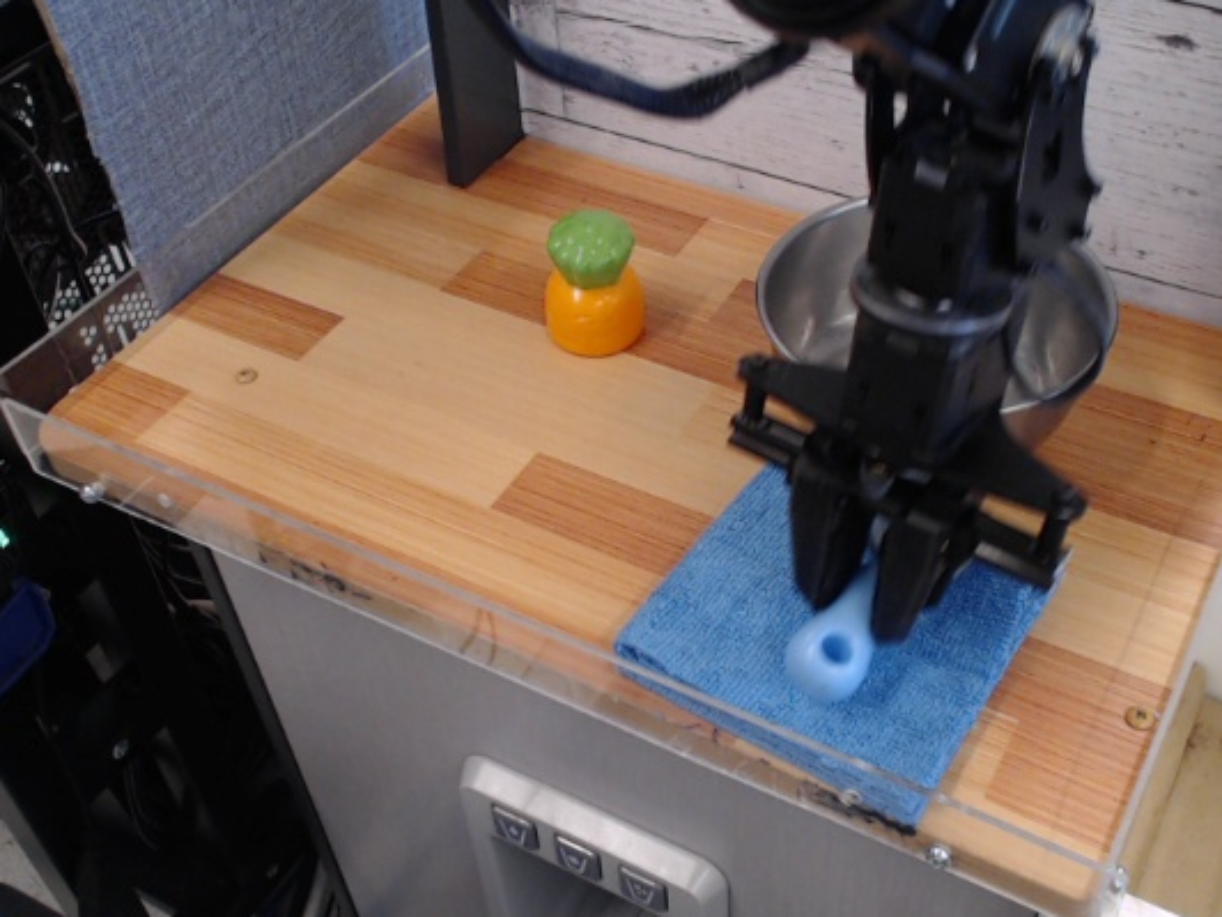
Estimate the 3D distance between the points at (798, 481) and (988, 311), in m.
0.077
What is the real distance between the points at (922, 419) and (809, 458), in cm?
4.1
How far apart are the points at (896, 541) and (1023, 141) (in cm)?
11.8
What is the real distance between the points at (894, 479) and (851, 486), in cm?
1.2
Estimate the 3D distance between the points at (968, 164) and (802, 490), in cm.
10.5
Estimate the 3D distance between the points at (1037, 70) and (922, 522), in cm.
12.5
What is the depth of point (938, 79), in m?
0.278
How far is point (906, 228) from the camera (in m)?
0.330
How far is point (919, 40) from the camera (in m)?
0.268
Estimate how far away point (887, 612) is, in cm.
39.1
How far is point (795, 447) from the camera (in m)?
0.393
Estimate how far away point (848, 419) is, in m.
0.368
